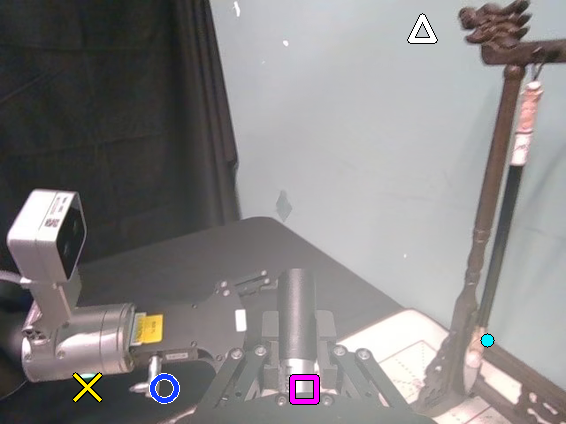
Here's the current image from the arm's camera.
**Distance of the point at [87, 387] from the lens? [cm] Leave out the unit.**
40.1

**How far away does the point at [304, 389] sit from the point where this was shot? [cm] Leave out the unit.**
14.6

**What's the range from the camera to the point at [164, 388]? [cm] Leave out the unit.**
39.2

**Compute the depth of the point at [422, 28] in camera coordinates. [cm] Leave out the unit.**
37.3

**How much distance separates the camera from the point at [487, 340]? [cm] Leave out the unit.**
28.8

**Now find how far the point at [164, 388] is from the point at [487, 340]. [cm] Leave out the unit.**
33.4

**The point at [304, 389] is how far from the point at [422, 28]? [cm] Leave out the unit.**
38.3

